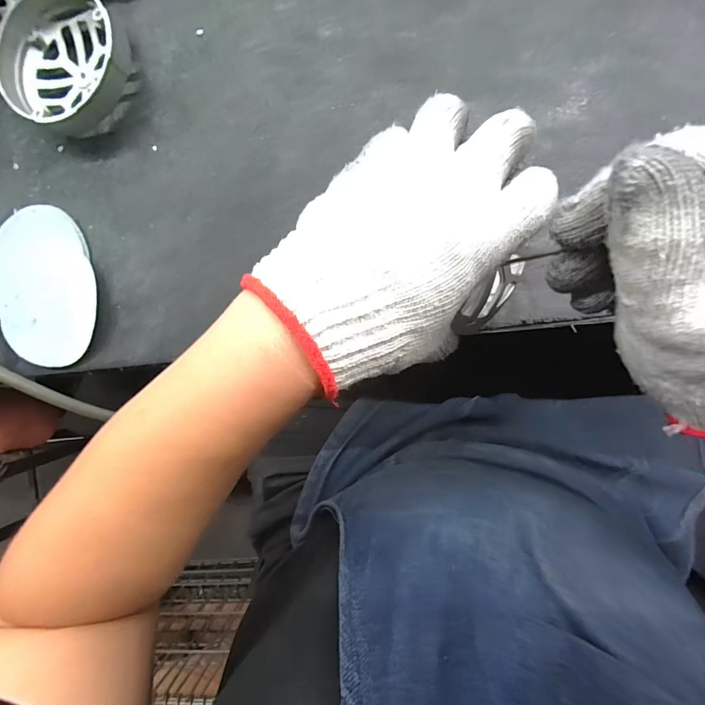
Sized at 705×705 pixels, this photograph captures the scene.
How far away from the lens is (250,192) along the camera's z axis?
32.9 cm

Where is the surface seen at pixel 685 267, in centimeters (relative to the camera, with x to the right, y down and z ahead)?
(11.6, -3.0, 13.2)

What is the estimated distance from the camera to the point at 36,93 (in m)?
0.34

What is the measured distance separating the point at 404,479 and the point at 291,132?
31.4 cm

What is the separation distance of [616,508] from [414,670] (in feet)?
0.78

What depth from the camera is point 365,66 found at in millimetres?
312

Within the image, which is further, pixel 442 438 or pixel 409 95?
pixel 442 438

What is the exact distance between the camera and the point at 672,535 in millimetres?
333

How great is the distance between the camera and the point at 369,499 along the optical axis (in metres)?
0.28

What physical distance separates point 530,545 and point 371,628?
101 mm

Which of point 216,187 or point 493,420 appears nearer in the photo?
point 216,187

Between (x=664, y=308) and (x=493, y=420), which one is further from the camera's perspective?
(x=493, y=420)

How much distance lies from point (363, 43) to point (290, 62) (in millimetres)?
66

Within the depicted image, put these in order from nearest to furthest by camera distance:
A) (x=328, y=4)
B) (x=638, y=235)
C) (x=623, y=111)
(x=638, y=235) < (x=623, y=111) < (x=328, y=4)

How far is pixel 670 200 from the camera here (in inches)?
4.89

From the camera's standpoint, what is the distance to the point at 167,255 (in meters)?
0.34

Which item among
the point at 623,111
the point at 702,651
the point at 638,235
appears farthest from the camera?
the point at 623,111

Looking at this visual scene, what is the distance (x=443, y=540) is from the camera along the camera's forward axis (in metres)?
0.22

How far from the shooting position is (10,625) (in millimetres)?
178

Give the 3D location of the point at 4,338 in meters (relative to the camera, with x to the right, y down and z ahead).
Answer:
(-0.348, -0.014, 0.356)

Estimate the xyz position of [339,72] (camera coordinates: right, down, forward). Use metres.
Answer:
(-0.012, -0.242, 0.317)

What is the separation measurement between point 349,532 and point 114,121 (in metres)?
0.43

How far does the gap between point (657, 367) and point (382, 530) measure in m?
0.17
